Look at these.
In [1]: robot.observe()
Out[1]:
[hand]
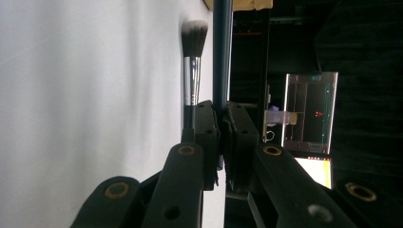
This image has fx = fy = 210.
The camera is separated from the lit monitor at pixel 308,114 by 174.9 cm.
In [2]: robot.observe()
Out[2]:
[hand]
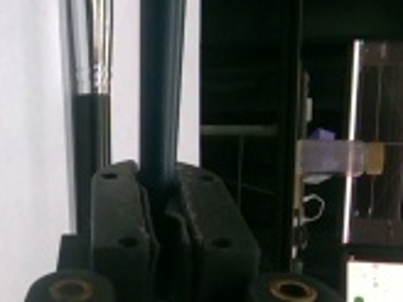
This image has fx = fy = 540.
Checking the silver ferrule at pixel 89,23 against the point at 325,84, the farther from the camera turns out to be the point at 325,84.
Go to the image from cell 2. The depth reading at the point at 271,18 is 174.2 cm.
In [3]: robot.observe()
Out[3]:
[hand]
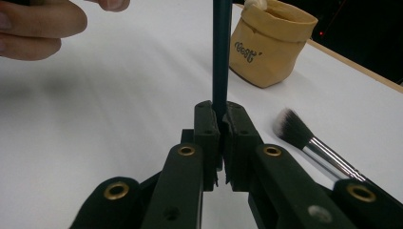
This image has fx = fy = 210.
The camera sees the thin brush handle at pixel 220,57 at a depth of 7.5 cm.
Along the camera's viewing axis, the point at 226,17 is 7.1 cm out.
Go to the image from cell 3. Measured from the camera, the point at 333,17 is 158.4 cm away.
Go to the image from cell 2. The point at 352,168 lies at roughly 136.8 cm from the camera.
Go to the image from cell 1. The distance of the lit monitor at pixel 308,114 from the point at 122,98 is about 189.1 cm.
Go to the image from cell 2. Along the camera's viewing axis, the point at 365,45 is 182.8 cm out.
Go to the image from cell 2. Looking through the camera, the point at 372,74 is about 183.6 cm away.
